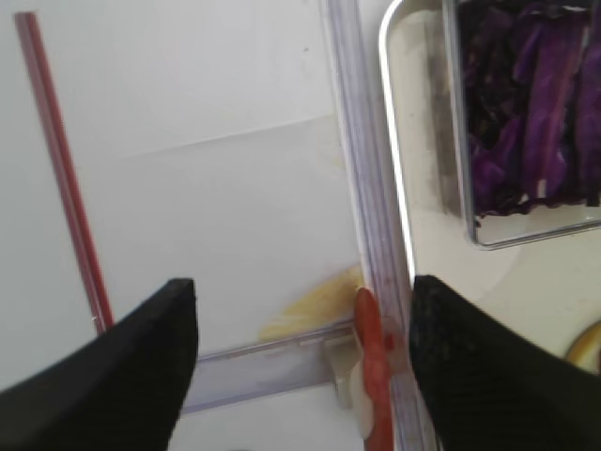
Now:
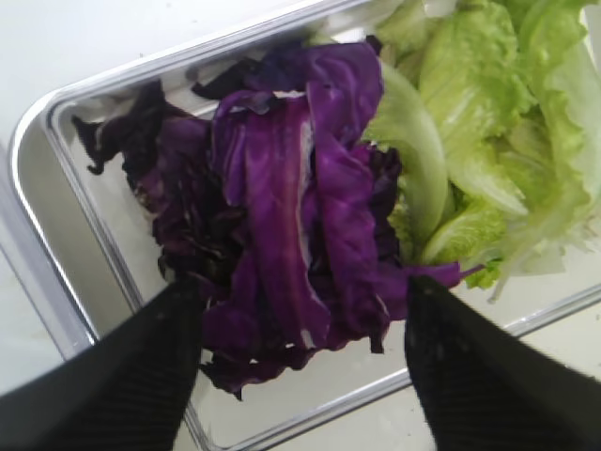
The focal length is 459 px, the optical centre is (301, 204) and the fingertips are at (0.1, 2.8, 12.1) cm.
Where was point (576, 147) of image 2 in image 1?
out of view
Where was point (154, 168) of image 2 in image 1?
[468, 43]
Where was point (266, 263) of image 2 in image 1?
[533, 122]
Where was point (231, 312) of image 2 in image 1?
[487, 163]
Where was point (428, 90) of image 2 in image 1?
out of view
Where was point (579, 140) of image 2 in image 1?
out of view
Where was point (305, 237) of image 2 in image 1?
[565, 109]
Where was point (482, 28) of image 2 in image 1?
out of view
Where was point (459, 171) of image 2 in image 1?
out of view
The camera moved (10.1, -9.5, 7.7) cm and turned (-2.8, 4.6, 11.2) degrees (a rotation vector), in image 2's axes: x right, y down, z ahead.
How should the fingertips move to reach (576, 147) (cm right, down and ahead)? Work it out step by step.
Same point in image 1: out of view, so can't triangulate
Depth ≈ 16.0 cm
Right of the camera = (x − centre x) × depth / focal length = (576 − 301) × 16.0 / 459 = 9.6 cm
Down from the camera = (y − centre y) × depth / focal length = (147 − 204) × 16.0 / 459 = -2.0 cm
From the fingertips = (right, down, depth) − fingertips = (9.6, -2.0, 16.0) − (0.1, 2.8, 12.1) = (9.5, -4.8, 3.9) cm
Would closing now pinch that exact spot? no
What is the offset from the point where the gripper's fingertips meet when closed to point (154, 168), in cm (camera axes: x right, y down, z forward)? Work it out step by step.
Same point in image 1: (468, 43)
Lens distortion: small
With the camera's turn undone = (468, 43) rotated by (2.8, -4.6, -11.2) degrees = (394, -4)
Shift in x = 394 − 154 = 240 px
Pixels from centre = 394 − 301 = 93 px
Depth = (focal length × move right − pixels from centre × move ahead) / shift = (459 × 10.1 − 93 × 7.7) / 240 = (4635.9 − 716.1) / 240 = 3919.8 / 240 = 16.3 cm
Right of the camera = (x − centre x) × depth / focal length = (154 − 301) × 16.3 / 459 = -5.2 cm
Down from the camera = (y − centre y) × depth / focal length = (168 − 204) × 16.3 / 459 = -1.3 cm
From the fingertips = (right, down, depth) − fingertips = (-5.2, -1.3, 16.3) − (0.1, 2.8, 12.1) = (-5.3, -4.1, 4.2) cm
Would closing now pinch that exact spot? no
